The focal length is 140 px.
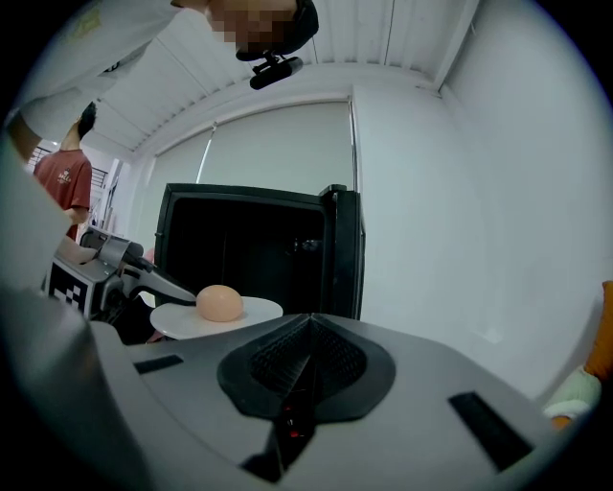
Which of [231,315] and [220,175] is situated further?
[220,175]

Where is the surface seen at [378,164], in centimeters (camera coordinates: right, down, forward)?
(47.2, -52.9, 84.9)

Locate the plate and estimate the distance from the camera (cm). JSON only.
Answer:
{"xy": [253, 310], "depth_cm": 16.7}

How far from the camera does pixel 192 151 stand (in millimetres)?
1426

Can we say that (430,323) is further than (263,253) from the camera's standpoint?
Yes

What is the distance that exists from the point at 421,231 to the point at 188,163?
8.381 feet

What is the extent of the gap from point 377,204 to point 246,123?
165.5cm

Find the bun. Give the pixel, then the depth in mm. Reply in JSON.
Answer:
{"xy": [219, 302], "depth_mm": 134}

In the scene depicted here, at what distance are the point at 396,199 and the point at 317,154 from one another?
2.416ft

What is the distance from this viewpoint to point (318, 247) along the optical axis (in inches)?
12.04

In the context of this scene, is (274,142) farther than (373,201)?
Yes

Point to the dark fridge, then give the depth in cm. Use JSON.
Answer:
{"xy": [260, 248], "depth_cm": 52.2}

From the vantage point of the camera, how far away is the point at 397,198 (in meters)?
0.819

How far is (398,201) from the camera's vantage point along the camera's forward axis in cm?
81.5

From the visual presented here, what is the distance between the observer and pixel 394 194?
2.699 feet

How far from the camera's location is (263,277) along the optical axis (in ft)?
1.717

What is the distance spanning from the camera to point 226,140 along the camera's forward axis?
131.9cm

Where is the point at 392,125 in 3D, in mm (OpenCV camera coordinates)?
(645, -911, 840)

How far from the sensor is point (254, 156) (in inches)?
48.23

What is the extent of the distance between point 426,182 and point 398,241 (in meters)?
0.471
